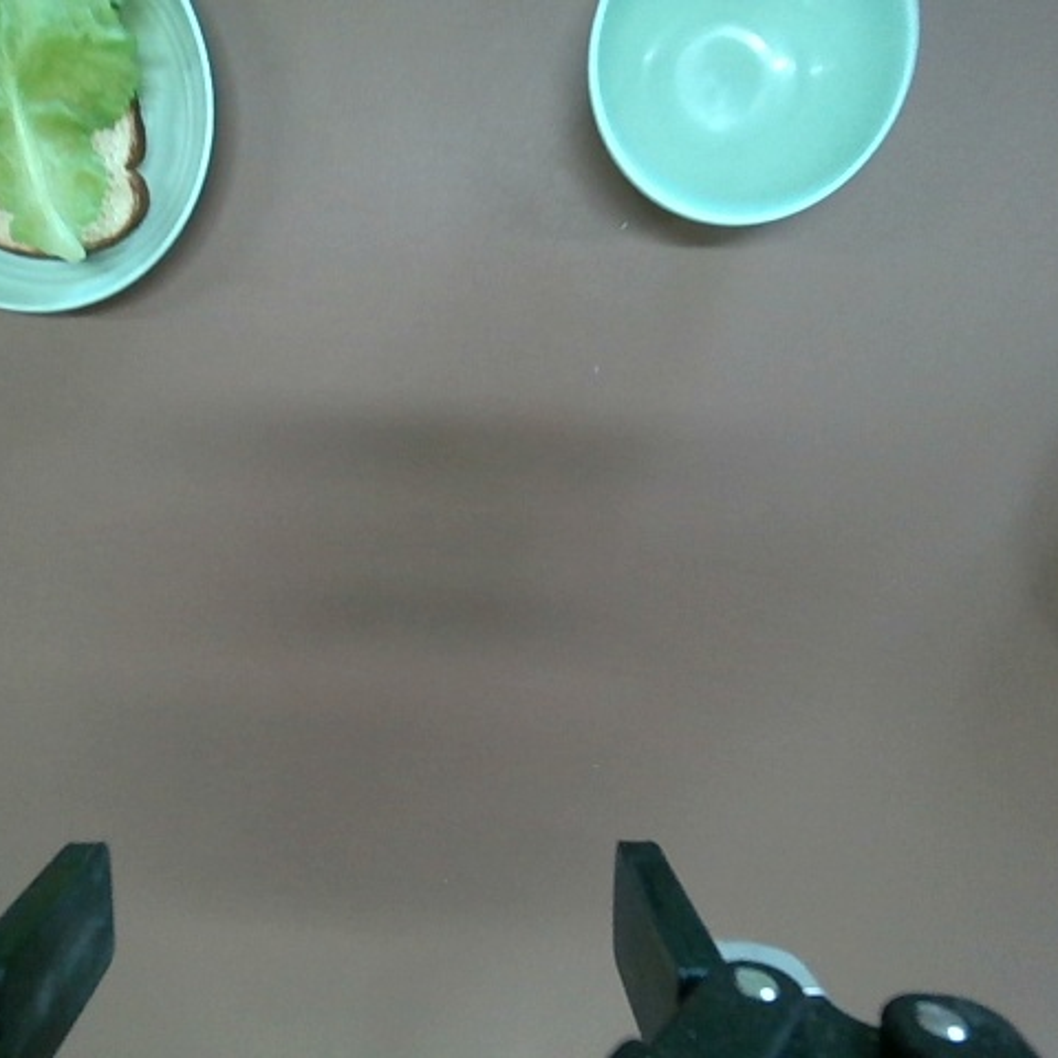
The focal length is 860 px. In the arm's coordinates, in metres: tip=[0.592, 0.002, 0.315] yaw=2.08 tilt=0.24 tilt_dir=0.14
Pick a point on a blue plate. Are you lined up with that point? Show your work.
Blue plate: pixel (737, 109)
Spot straight below the gripper: (449, 474)
Offset right in the picture ≈ 0.138 m
Offset up in the picture ≈ 0.178 m
Picture right, in the arm's axes = (cos(yaw), sin(yaw)) = (cos(2.08), sin(2.08)) = (-0.487, 0.873)
Picture up, in the arm's axes = (-sin(yaw), cos(yaw)) = (-0.873, -0.487)
Move = offset right × picture right + offset up × picture up = 0.138 × (-0.487, 0.873) + 0.178 × (-0.873, -0.487) = (-0.223, 0.034) m
Target = tip + move = (0.592, 0.002) + (-0.223, 0.034) = (0.369, 0.036) m
Distance to move = √((-0.223)² + 0.034²) = 0.226 m
Lined up (within 0.02 m)? 0.226 ≥ 0.02, so no
